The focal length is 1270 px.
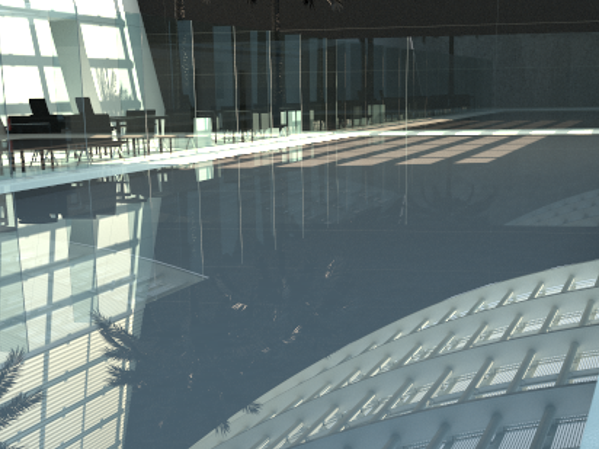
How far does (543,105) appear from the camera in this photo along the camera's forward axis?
3925 centimetres

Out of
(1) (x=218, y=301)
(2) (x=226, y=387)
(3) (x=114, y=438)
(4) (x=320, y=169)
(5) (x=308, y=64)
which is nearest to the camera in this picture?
(3) (x=114, y=438)

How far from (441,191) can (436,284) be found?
848 cm

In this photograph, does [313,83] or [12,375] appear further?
[313,83]

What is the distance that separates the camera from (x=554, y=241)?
11.4 m

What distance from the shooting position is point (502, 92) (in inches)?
1556

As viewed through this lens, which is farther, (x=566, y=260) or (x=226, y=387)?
(x=566, y=260)

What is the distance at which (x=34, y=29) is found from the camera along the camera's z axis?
21691mm

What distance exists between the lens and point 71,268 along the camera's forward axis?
1022 cm

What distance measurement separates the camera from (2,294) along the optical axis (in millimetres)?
8898

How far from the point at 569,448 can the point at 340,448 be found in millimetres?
860

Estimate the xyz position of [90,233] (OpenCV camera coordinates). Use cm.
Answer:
(-204, 9, 1284)

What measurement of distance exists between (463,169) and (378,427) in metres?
17.2

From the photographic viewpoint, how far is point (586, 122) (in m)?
38.9

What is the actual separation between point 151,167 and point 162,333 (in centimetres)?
1689

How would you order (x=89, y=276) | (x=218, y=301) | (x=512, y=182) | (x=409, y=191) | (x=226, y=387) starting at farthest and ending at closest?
1. (x=512, y=182)
2. (x=409, y=191)
3. (x=89, y=276)
4. (x=218, y=301)
5. (x=226, y=387)

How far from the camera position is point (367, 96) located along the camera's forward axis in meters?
40.6

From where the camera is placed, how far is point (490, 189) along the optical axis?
17484 millimetres

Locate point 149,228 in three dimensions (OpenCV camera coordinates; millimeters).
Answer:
(-1509, 52, 13156)

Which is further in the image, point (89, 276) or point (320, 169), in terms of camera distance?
point (320, 169)

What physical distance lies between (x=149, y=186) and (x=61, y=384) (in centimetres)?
1331

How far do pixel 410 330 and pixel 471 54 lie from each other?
3319 cm

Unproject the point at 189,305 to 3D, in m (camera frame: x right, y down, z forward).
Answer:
(-0.70, 0.51, 8.25)
